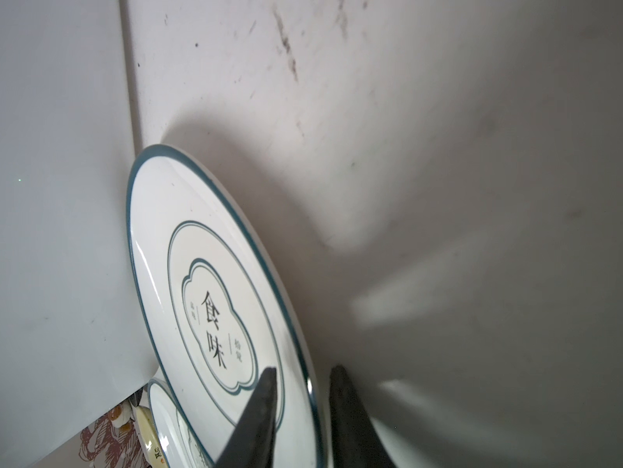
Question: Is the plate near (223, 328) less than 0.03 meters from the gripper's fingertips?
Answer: nope

